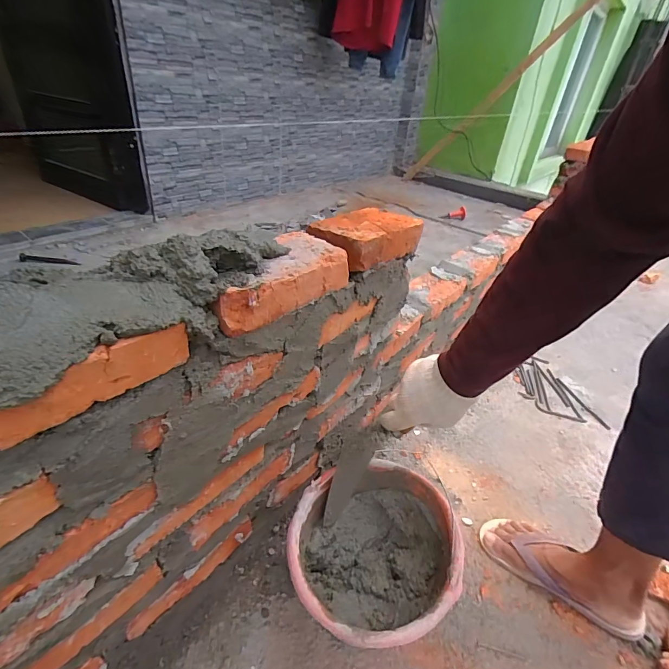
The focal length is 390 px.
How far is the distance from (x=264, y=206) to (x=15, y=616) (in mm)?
2012

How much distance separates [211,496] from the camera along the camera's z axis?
0.492 metres

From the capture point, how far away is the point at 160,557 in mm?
463

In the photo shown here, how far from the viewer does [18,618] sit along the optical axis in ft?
1.084

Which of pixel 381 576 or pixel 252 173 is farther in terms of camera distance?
pixel 252 173

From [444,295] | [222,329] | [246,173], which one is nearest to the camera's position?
[222,329]

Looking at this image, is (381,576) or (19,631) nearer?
(19,631)

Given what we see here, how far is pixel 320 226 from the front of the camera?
553 millimetres

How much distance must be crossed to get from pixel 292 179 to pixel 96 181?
3.352ft

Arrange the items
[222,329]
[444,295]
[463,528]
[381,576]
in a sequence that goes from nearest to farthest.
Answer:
[222,329], [381,576], [463,528], [444,295]

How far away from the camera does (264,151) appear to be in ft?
6.832

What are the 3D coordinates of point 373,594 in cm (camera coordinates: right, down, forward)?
(5.3, 35.4, 53.3)

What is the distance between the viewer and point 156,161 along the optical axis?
1.680m

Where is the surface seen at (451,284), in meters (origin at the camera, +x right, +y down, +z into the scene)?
(0.289, -0.124, 0.966)

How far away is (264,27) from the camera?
1777 mm

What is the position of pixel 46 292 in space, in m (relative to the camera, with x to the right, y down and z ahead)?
(-0.206, -0.030, 0.280)

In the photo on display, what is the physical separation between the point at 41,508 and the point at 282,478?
37.0 cm

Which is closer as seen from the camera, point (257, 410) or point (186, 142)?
point (257, 410)

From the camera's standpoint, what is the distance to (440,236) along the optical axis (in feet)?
7.014

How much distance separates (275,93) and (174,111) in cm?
58.4

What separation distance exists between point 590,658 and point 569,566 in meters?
0.123

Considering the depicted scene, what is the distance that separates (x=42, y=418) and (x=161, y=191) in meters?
1.724

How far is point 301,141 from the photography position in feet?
7.415
